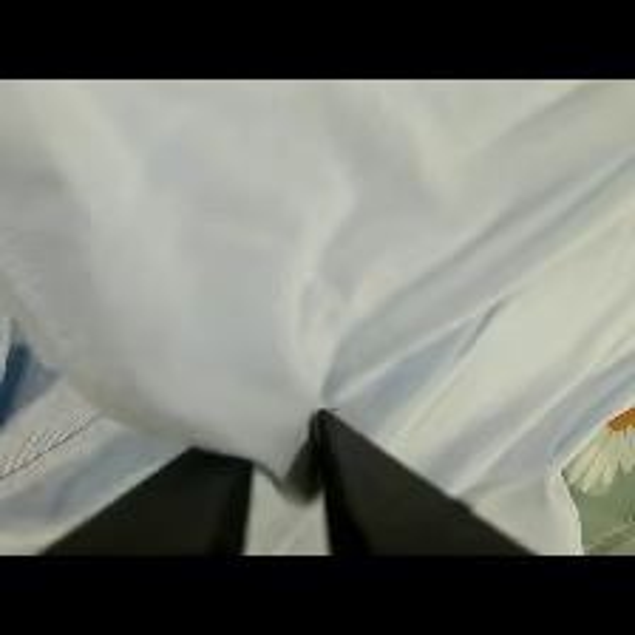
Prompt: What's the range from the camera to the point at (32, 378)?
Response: I'd say 21.5 cm.

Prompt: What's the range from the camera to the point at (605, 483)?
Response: I'd say 43.6 cm.

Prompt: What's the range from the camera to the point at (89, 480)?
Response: I'd say 23.9 cm.

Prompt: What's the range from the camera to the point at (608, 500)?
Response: I'd say 44.7 cm.

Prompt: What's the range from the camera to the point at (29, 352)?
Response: I'd say 21.2 cm.

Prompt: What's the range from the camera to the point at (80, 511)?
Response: I'd say 24.3 cm.

